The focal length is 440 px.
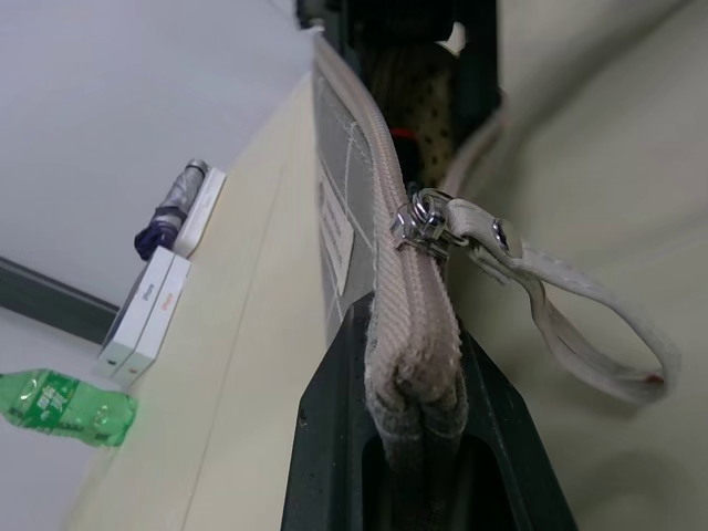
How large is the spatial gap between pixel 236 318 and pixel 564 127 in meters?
0.283

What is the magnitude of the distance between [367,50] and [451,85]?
0.030m

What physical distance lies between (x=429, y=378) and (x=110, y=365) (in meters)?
0.551

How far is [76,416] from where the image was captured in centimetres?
42.2

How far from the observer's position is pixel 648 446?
88 mm

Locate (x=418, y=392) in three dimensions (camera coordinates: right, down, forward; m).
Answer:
(0.008, 0.016, 0.057)

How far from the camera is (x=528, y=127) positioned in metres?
0.167

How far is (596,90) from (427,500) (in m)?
0.147

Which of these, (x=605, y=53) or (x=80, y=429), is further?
(x=80, y=429)

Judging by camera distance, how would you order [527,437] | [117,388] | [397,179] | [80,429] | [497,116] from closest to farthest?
[527,437] < [397,179] < [497,116] < [80,429] < [117,388]

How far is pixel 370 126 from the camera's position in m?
0.098

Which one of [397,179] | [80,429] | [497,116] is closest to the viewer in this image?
[397,179]

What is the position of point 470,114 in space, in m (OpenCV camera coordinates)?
(0.036, -0.049, 0.136)

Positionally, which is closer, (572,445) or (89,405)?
(572,445)

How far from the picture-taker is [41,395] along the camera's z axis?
410 mm

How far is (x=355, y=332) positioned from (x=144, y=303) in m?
0.520

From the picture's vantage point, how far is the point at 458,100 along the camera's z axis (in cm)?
13.7

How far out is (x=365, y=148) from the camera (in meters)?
0.104

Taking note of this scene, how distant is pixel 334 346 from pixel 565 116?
0.128m

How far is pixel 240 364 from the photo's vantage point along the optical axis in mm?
302

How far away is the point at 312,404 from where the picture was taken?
2.63 inches

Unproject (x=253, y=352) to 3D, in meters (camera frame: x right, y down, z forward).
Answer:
(-0.069, 0.056, 0.295)
